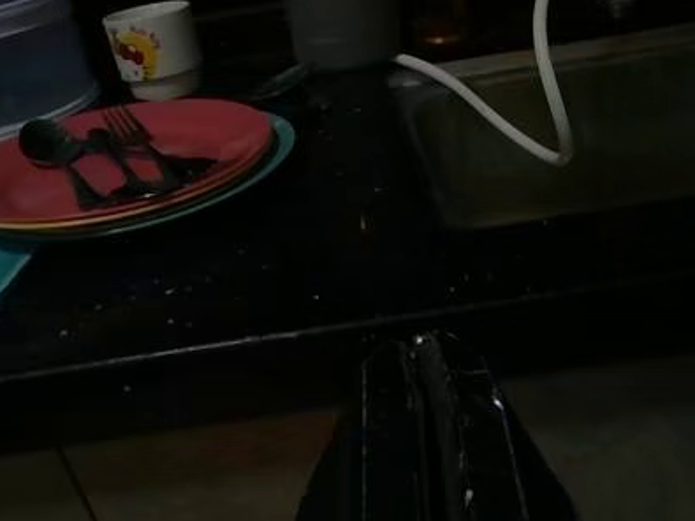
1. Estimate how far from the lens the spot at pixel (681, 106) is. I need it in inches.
28.1
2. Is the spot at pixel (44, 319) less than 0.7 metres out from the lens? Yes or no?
yes
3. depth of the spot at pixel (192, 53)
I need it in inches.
26.9
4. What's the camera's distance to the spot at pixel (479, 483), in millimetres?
71
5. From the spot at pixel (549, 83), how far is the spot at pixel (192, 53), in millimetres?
337
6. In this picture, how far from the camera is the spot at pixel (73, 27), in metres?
0.675
